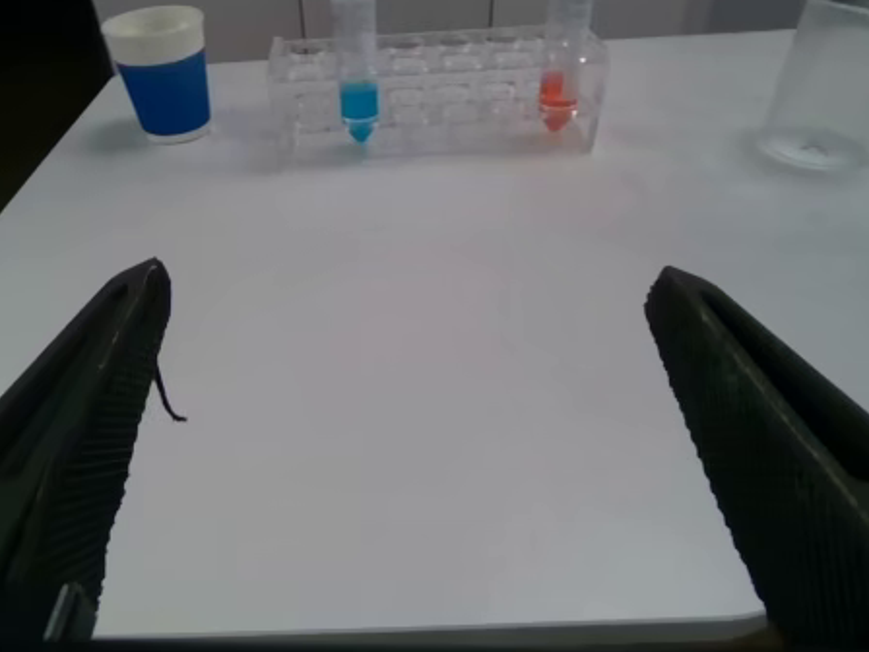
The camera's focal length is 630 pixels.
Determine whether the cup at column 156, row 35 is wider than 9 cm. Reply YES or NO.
NO.

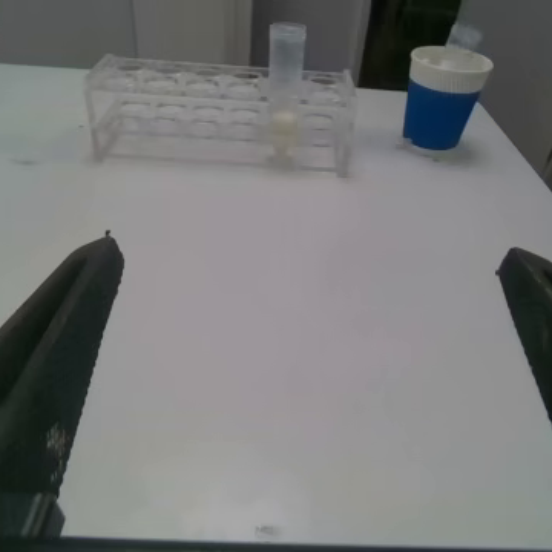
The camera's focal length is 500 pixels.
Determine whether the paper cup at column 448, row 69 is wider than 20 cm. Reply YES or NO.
NO.

